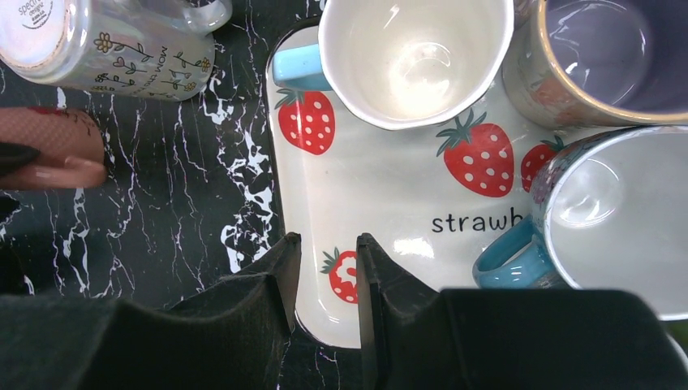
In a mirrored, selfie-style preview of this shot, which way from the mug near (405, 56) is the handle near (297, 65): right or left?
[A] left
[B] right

B

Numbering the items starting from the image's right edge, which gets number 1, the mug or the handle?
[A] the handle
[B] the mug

B

